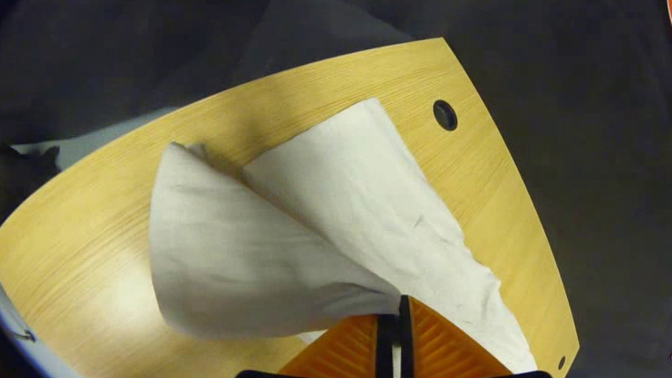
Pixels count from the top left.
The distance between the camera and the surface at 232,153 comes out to 11.1 inches.
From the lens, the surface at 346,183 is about 13.1 inches away.
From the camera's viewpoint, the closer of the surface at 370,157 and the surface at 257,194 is the surface at 257,194.
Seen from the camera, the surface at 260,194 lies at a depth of 11.1 inches.
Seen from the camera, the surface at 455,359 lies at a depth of 3.1 inches.
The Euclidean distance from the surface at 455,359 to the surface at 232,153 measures 10.7 inches.
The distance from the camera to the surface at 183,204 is 8.3 inches.
